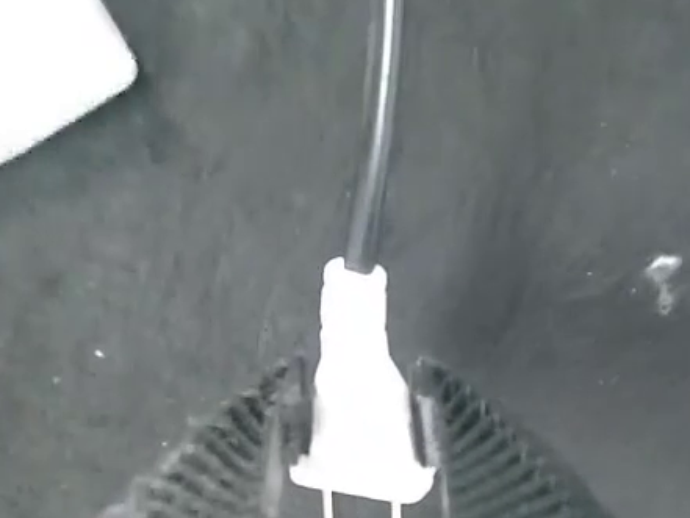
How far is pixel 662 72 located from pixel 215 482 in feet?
0.41

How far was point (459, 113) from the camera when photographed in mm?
156

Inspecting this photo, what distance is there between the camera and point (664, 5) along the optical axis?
0.15 metres

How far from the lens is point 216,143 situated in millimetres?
158

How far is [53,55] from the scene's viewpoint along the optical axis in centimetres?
13.9

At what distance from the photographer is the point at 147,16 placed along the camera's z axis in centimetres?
15.6

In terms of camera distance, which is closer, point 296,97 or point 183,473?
point 183,473

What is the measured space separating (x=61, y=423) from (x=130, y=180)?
2.27 inches

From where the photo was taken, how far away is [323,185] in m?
0.16

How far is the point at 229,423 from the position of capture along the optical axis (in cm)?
10.8

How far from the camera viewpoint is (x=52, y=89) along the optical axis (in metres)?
0.14

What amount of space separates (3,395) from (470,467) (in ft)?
0.38

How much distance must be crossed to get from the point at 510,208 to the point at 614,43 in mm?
42

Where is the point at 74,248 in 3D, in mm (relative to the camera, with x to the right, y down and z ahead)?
(-59, -2, 162)

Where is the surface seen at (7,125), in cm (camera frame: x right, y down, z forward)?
(-6.6, -2.6, 14.7)

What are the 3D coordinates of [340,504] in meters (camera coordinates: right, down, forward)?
(-0.001, 0.058, 0.166)

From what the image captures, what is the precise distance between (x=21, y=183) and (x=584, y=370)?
13.2cm

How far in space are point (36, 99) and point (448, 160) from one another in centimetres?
8.4

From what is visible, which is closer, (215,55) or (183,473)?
(183,473)

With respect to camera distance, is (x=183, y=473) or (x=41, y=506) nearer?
(x=183, y=473)

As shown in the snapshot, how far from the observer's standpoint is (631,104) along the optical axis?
154mm
